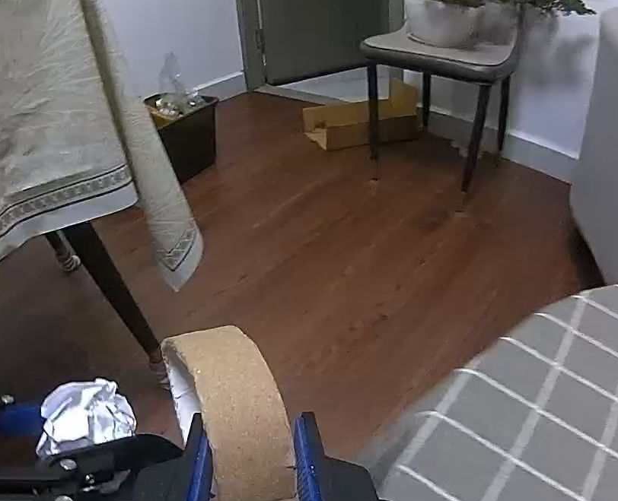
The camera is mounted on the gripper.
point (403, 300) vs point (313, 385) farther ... point (403, 300)
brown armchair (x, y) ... no brown armchair visible
